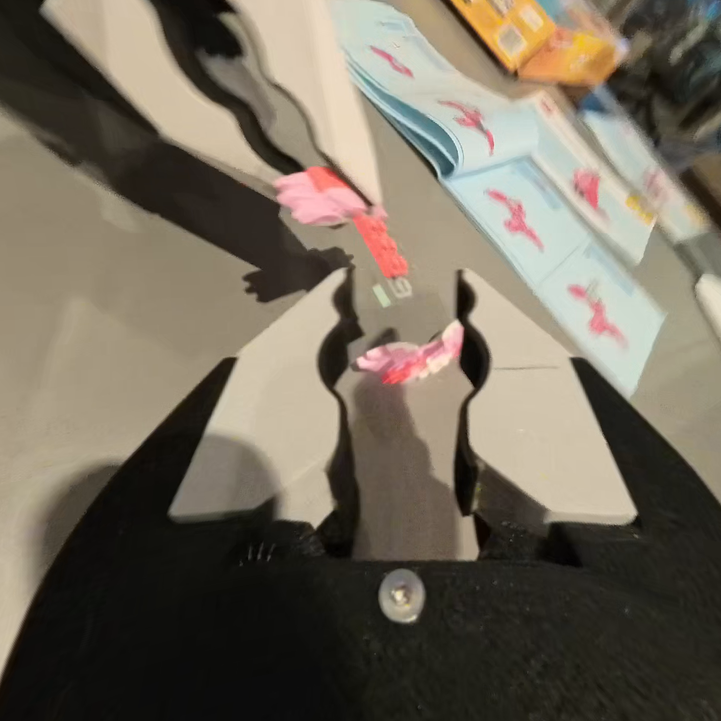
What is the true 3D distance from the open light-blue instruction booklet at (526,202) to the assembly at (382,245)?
226 mm
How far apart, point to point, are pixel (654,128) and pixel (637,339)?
3937 mm
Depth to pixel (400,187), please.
252 mm
